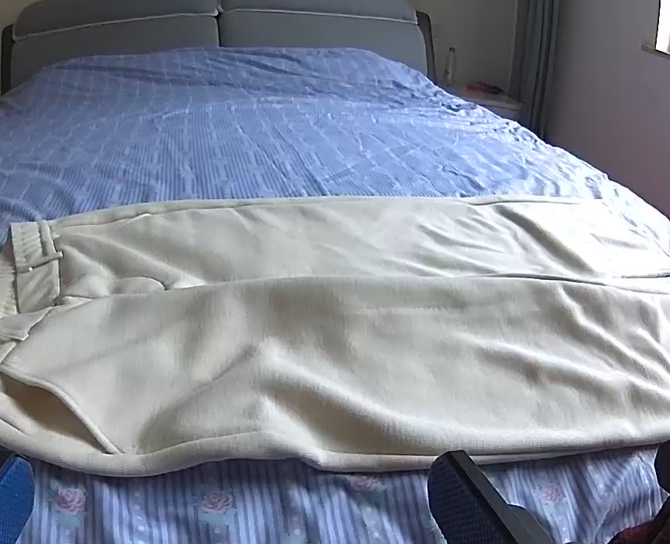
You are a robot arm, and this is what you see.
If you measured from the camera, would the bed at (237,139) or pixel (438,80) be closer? bed at (237,139)
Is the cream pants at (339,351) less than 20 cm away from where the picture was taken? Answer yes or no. no
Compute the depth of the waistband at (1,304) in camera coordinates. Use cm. 37
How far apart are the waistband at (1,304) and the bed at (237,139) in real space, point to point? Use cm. 54
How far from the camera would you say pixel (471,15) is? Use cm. 220
